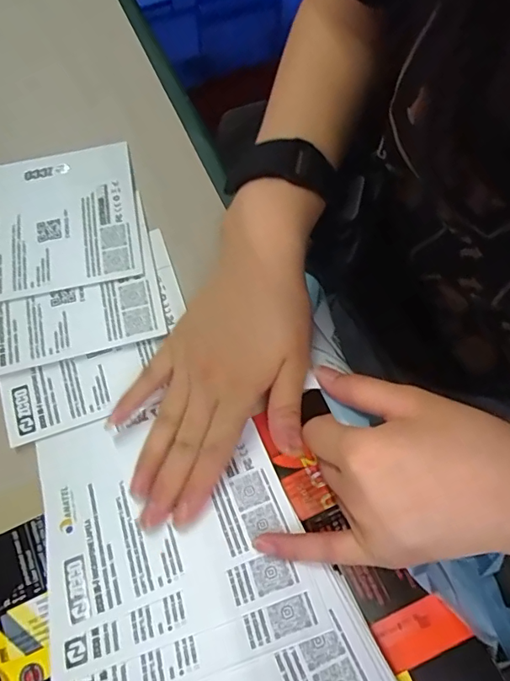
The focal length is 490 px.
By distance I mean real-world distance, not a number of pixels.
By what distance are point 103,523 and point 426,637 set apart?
0.173 metres

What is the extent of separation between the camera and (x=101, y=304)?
30.2 centimetres

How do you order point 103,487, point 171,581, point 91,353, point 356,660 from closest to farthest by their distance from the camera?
1. point 356,660
2. point 171,581
3. point 103,487
4. point 91,353

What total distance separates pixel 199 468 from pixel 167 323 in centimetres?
9.4

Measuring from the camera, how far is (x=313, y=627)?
0.214m

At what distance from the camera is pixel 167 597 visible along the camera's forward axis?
227mm

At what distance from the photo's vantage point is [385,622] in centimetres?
25.7

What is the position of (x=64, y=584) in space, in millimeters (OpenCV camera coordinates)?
(-91, 116, 233)

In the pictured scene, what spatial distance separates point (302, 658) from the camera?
0.680 feet

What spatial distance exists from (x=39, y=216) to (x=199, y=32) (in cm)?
43.4

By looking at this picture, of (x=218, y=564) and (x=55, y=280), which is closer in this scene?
(x=218, y=564)

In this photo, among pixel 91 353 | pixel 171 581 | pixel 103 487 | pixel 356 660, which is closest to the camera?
pixel 356 660

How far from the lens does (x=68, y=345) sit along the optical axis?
29.3 centimetres

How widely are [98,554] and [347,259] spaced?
0.689ft

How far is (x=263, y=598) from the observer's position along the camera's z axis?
223 millimetres

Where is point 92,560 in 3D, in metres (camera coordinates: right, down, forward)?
(-0.080, 0.107, 0.239)

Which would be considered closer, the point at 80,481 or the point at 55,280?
the point at 80,481

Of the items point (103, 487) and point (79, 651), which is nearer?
point (79, 651)

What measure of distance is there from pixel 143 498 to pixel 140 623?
55mm

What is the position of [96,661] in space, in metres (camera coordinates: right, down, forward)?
(-0.069, 0.140, 0.214)

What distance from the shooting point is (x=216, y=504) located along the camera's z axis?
0.821 ft

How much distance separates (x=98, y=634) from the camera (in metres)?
0.220

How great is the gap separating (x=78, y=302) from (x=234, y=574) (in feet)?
0.598
